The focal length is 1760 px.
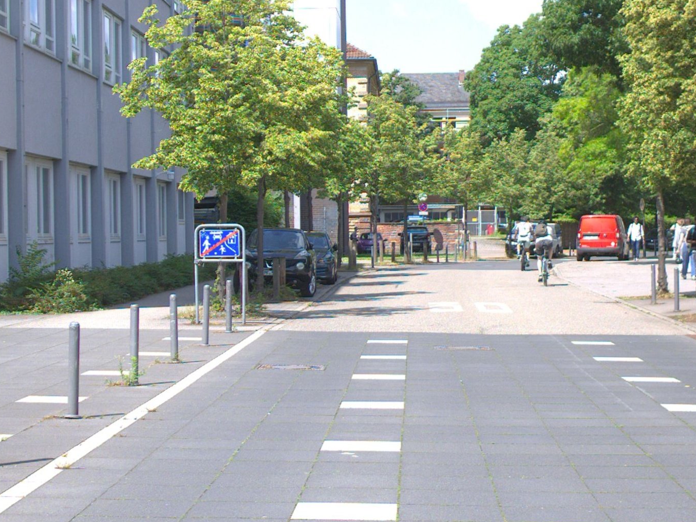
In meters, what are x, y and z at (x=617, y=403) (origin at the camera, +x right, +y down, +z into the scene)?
(2.46, 1.29, 16.12)

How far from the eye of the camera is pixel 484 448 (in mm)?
12727

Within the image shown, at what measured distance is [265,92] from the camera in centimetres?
2948

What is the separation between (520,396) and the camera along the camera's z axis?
16839 mm

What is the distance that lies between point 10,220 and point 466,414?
2112 centimetres

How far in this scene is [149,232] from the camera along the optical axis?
4989cm

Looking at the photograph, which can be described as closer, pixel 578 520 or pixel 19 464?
pixel 578 520

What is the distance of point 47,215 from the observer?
38080 mm

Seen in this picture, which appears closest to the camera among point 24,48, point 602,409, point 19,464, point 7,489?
point 7,489

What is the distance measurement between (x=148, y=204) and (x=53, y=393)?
33761mm

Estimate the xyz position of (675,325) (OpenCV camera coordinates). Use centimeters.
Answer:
(533, 105, 2881)

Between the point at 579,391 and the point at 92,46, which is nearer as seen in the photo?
the point at 579,391

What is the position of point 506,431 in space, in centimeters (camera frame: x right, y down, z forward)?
(124, 133, 1387)

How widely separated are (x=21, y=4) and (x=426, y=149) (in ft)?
116

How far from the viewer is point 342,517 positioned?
9602 mm

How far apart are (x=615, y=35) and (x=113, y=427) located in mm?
44182

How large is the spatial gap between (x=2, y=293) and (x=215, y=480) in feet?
77.4

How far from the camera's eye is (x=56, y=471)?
11.2 metres

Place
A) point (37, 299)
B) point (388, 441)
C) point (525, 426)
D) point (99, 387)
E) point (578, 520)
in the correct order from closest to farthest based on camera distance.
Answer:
point (578, 520) < point (388, 441) < point (525, 426) < point (99, 387) < point (37, 299)

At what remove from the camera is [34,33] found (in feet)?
118

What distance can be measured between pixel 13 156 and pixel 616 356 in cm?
1677

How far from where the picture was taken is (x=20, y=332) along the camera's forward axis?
2614cm
